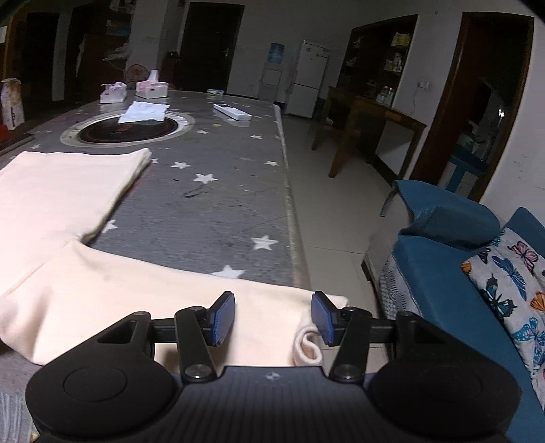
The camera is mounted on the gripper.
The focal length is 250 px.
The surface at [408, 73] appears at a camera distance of 2079 millimetres.
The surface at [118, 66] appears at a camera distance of 2791 millimetres.
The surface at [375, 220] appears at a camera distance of 1792 millimetres.
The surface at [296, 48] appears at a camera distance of 3740 millimetres.
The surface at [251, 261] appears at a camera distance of 220 millimetres.
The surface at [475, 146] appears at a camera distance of 2373 millimetres.
